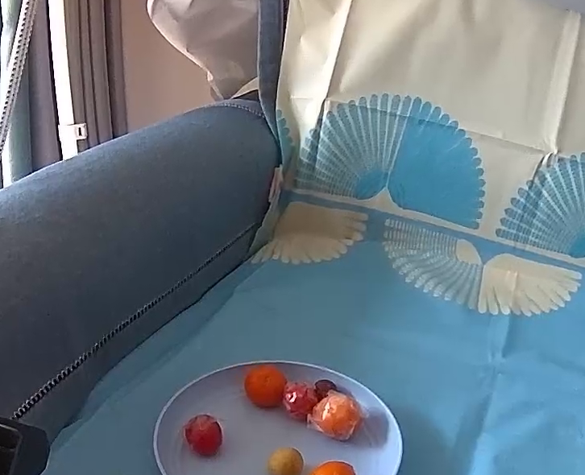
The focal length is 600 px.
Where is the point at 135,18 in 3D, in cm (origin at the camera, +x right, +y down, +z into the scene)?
(-32.4, -45.7, 116.3)

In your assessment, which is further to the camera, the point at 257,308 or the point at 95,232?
the point at 257,308

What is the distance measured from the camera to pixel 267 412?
0.51 meters

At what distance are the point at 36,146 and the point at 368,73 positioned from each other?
2.083 feet

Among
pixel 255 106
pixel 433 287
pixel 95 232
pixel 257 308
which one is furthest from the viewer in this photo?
pixel 255 106

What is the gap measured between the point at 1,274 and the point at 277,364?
0.26 metres

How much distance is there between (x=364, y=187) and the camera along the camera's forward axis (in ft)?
2.73

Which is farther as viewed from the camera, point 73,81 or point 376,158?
point 73,81

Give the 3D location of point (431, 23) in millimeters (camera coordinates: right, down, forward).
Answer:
(178, -293, 765)

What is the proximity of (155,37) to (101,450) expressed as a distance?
0.93m

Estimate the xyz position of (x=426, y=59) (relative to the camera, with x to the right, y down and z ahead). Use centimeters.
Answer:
(17.3, -24.4, 77.5)

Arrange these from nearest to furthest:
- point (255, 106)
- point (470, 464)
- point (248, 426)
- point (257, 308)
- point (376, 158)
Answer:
point (470, 464), point (248, 426), point (257, 308), point (376, 158), point (255, 106)

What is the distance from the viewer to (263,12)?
85.6cm

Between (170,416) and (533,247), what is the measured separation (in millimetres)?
531

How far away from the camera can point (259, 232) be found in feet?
2.72

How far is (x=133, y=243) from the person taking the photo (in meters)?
0.59

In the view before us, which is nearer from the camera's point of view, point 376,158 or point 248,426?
point 248,426

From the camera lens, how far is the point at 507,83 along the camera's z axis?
29.20 inches

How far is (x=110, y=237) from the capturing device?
0.56 meters

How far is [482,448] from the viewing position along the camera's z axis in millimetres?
478

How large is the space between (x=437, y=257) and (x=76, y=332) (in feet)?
1.56

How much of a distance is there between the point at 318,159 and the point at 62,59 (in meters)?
0.47

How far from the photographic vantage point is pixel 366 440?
475 millimetres
